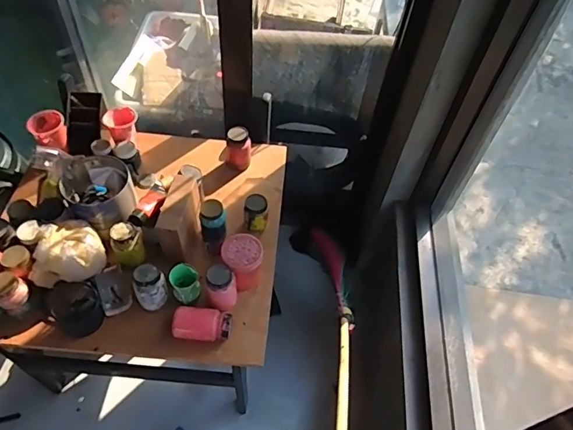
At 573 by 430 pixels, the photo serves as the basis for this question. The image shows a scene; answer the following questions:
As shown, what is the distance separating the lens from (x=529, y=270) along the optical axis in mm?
1822

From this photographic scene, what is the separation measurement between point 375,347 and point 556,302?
2.826 ft

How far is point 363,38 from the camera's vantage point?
4.747ft

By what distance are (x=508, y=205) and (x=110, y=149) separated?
161.0 cm

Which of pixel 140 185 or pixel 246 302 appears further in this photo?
pixel 140 185

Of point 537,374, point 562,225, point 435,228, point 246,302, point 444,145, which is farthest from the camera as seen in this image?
point 562,225

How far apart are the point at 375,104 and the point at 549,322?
1032 millimetres

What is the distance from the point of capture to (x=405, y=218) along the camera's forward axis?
1352 millimetres

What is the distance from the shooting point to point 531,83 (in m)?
2.47

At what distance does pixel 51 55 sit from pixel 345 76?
1.00m

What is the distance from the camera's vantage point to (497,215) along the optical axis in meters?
1.95

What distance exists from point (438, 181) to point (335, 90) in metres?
0.43

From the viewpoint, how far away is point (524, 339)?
163.2 cm

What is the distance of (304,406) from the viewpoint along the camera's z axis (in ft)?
4.54

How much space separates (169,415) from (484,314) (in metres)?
1.11

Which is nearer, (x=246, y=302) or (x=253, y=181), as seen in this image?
(x=246, y=302)

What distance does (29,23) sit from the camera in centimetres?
144.0

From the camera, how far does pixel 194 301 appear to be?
102.7 cm

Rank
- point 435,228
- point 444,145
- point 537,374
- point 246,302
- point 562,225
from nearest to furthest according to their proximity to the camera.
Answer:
1. point 246,302
2. point 444,145
3. point 435,228
4. point 537,374
5. point 562,225

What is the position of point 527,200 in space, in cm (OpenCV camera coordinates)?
(106.4, -6.6, 202.3)

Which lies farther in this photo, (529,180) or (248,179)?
(529,180)

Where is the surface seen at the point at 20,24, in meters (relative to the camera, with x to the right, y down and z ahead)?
(-0.831, -0.595, 1.428)

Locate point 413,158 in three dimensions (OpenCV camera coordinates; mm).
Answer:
(346, -154, 1244)
